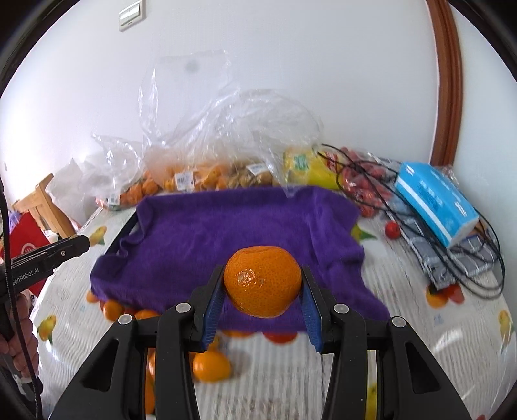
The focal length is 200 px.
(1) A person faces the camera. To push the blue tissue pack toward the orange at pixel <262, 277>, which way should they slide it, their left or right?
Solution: right
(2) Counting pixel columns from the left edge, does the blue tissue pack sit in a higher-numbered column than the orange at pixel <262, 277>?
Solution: yes
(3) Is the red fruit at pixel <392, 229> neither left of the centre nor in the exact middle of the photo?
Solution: yes
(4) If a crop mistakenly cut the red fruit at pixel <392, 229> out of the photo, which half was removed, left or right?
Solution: right
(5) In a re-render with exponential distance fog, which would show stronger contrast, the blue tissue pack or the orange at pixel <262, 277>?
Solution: the orange
